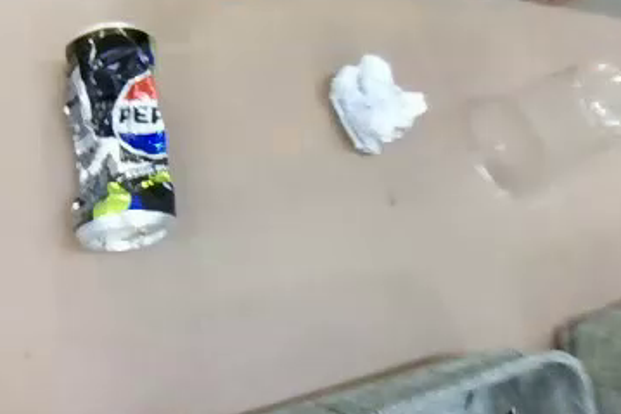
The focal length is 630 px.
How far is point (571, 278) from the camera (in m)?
0.47
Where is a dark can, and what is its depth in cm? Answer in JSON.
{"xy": [121, 135], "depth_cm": 30.8}
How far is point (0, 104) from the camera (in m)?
0.33
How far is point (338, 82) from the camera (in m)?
0.39
